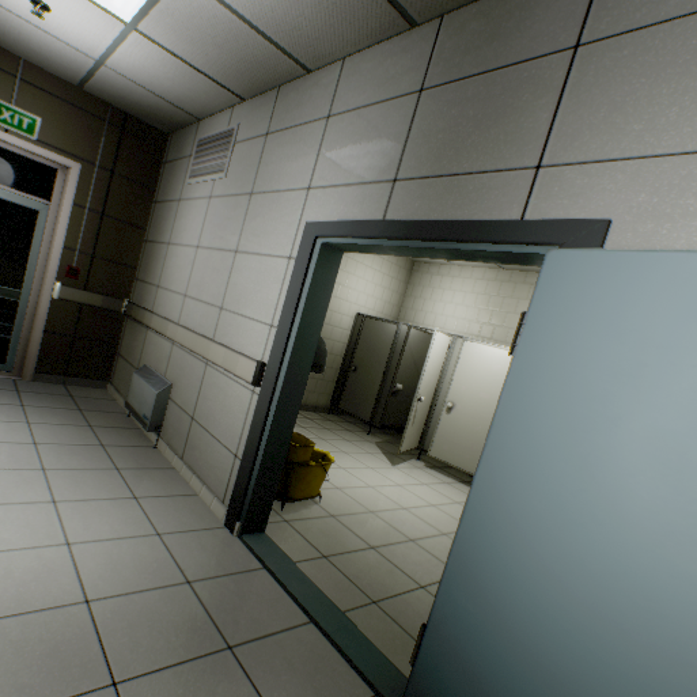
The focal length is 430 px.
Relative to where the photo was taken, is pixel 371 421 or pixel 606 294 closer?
pixel 606 294

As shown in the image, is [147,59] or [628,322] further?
[147,59]

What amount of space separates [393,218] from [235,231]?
1807 mm

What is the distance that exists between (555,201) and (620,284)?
1.67ft

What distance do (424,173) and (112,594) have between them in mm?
2632

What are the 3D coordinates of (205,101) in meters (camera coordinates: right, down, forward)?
(-1.36, -2.34, 4.23)

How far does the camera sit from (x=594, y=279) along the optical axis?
1.50 meters

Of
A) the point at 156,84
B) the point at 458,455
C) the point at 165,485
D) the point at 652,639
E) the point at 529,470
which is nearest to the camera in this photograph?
the point at 652,639

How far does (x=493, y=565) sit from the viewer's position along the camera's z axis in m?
1.55

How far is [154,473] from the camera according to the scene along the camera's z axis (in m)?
3.51

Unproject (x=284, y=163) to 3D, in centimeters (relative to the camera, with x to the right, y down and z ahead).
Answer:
(-48, -138, 334)

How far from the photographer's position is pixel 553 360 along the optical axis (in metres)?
1.55

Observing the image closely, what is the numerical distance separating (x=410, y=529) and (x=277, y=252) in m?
2.68

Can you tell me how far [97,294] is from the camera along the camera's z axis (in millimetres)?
5230

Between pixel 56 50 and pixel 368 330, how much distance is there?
17.6 feet

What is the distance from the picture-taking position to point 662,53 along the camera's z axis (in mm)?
1607

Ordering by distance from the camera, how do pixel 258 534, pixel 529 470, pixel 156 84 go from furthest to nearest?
1. pixel 156 84
2. pixel 258 534
3. pixel 529 470

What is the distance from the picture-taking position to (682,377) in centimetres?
125

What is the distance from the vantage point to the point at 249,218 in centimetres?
359

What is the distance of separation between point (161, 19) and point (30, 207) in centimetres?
287

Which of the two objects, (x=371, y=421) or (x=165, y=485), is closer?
(x=165, y=485)

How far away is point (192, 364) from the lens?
3.89 metres

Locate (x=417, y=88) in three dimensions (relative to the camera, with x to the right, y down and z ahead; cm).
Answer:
(38, -141, 246)
